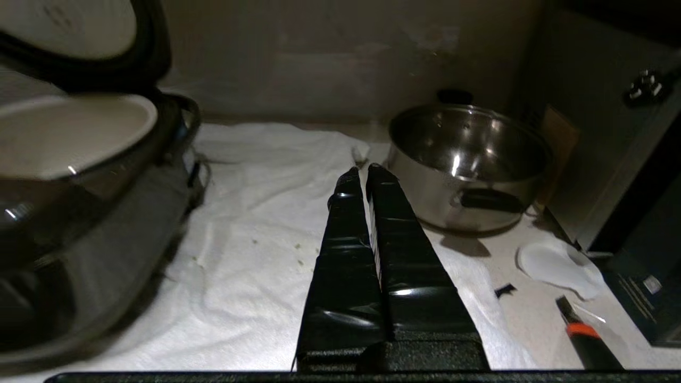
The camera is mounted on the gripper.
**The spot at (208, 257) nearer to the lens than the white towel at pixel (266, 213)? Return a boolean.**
true

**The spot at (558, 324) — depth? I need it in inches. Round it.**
Its depth is about 17 in.

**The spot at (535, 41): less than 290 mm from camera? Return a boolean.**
false

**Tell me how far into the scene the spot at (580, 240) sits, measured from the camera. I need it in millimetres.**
It's about 490 mm away.

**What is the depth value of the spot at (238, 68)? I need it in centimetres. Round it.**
Approximately 70 cm.

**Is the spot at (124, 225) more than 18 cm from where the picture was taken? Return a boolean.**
true

